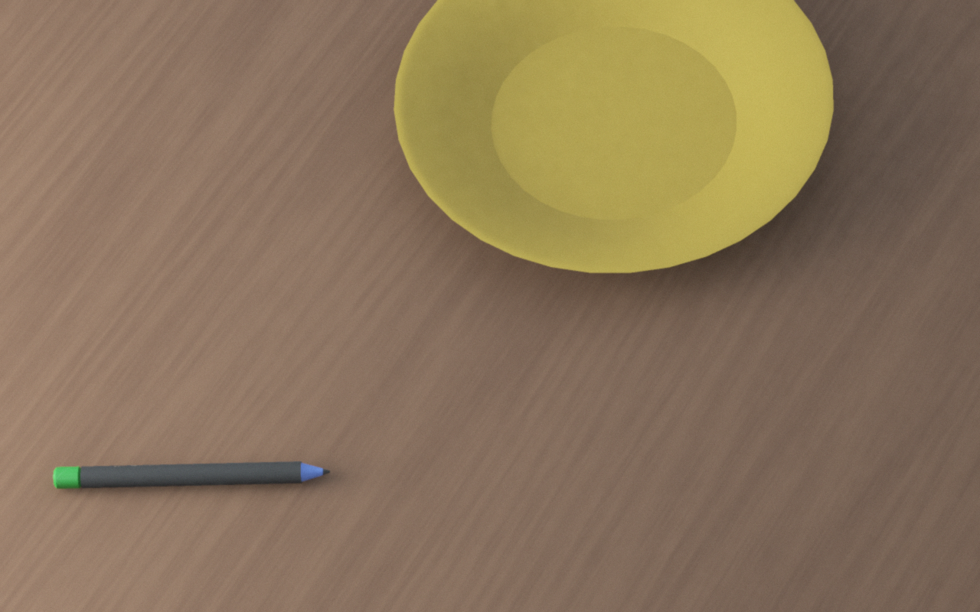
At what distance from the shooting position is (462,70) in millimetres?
1399

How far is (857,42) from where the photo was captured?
4.636ft

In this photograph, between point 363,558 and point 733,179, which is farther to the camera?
point 733,179

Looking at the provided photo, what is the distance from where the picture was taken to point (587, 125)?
1390 millimetres

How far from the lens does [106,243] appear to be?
4.499 ft

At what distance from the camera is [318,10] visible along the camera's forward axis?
143.5 centimetres

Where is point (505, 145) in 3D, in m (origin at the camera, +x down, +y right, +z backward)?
(-0.063, 0.006, -1.385)

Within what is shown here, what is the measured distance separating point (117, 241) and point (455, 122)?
0.457 feet

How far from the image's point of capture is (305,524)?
1294 millimetres

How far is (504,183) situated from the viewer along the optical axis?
137.2 cm

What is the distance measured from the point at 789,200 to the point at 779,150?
3.1 cm

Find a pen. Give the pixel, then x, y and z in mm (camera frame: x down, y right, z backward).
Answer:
(184, 474), at (62, -112, -1299)

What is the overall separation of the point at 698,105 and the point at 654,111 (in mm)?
17

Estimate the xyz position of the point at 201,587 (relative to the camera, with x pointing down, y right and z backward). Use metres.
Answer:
(0.102, -0.104, -1.280)

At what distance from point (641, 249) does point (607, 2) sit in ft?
0.423

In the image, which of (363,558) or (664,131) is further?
(664,131)

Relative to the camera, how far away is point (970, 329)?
133.1 centimetres
